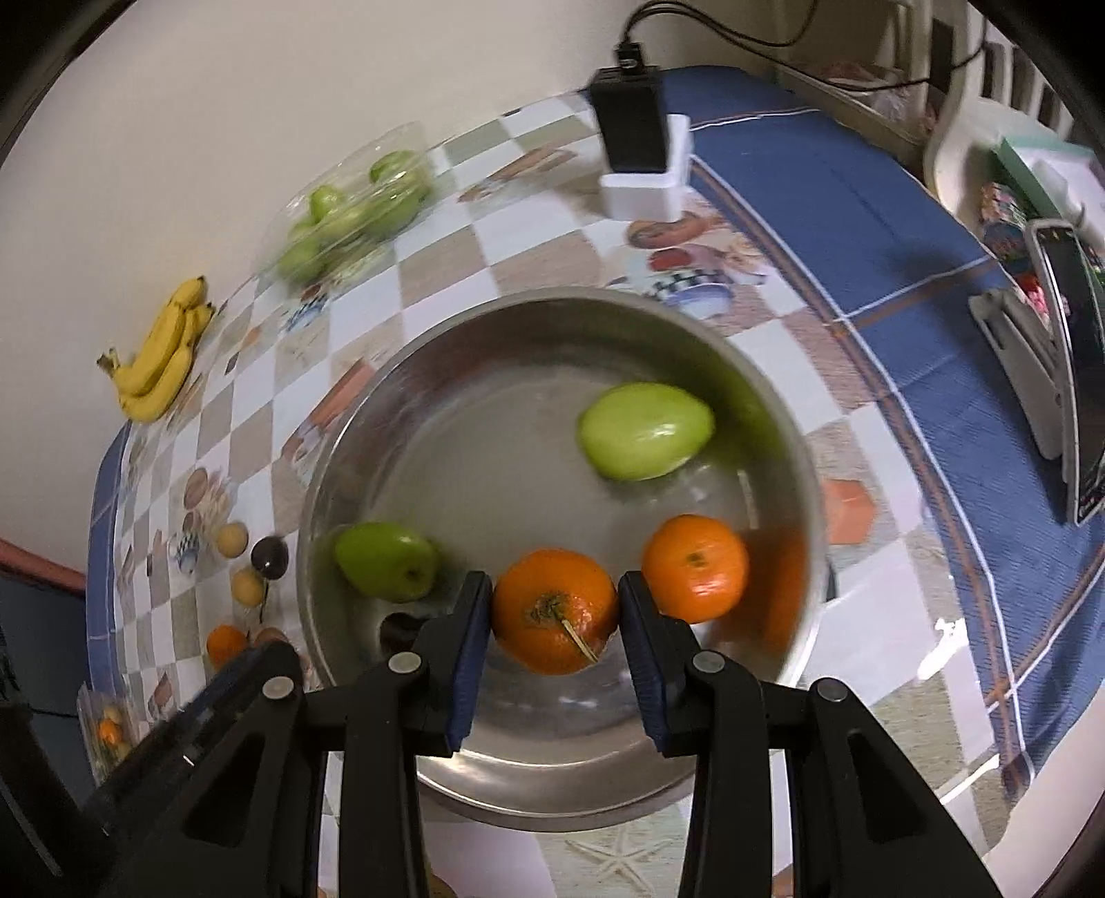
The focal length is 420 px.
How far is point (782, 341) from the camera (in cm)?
18.2
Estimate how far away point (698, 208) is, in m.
0.226
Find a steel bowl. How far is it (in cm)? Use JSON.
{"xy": [458, 441], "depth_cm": 21.7}
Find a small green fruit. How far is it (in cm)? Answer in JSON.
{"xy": [328, 197], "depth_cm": 31.6}
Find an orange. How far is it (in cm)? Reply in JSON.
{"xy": [696, 562], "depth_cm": 13.5}
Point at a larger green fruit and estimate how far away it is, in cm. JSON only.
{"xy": [639, 432], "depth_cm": 15.7}
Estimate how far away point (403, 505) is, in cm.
21.4
